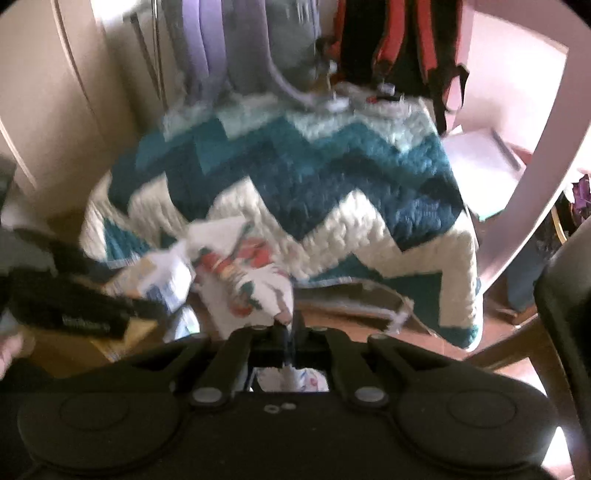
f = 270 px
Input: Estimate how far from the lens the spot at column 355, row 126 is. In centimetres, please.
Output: The spot at column 355, row 126 has a depth from the camera of 44 centimetres.
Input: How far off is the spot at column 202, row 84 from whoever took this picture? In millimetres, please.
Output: Measured from the camera, the spot at column 202, row 84 is 433 millimetres away.
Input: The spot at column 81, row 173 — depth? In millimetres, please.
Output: The spot at column 81, row 173 appears at a camera distance of 817 millimetres.
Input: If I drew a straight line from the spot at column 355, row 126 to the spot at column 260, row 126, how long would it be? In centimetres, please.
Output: The estimated distance from the spot at column 260, row 126 to the spot at column 355, row 126 is 17 centimetres.
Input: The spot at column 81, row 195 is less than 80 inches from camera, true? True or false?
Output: True.
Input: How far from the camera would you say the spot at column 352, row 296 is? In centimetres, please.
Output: The estimated depth of the spot at column 352, row 296 from the camera is 55 centimetres.
